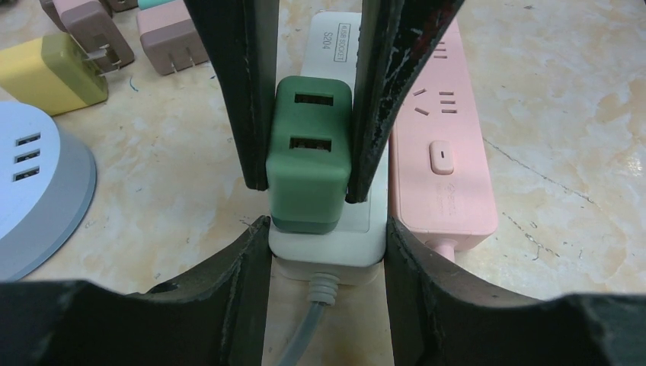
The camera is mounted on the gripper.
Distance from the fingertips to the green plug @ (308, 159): 6.2 cm.
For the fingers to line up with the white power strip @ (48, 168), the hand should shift 14.4 cm to the left.
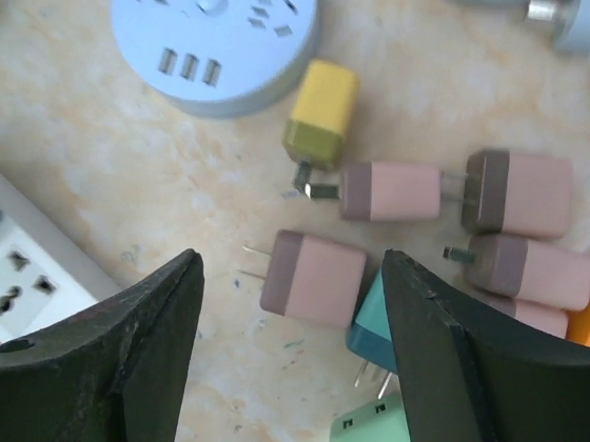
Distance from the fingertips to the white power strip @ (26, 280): 15.6 cm.
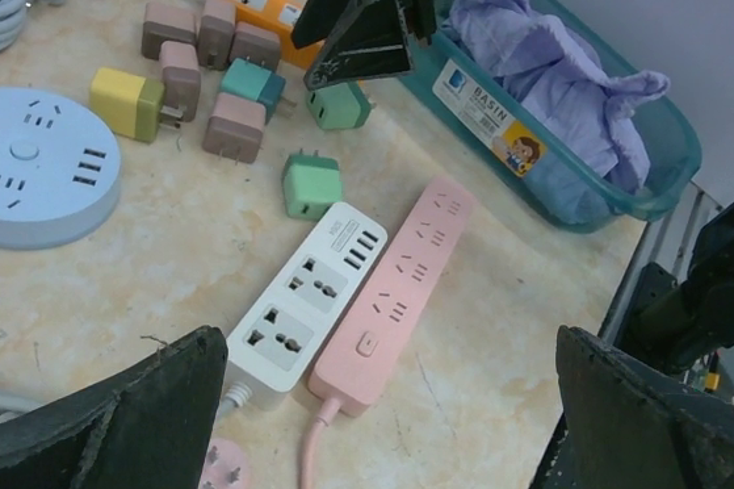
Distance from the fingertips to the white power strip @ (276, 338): 21.4 cm.
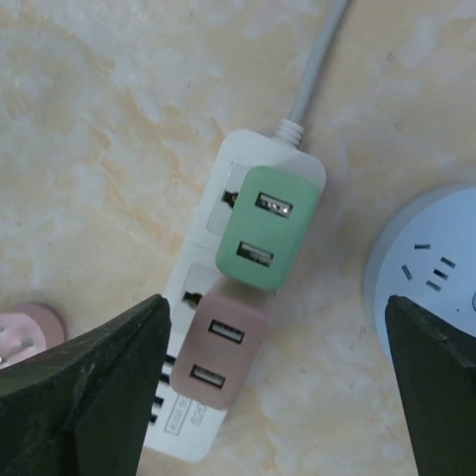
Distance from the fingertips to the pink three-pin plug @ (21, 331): 14.6 cm.
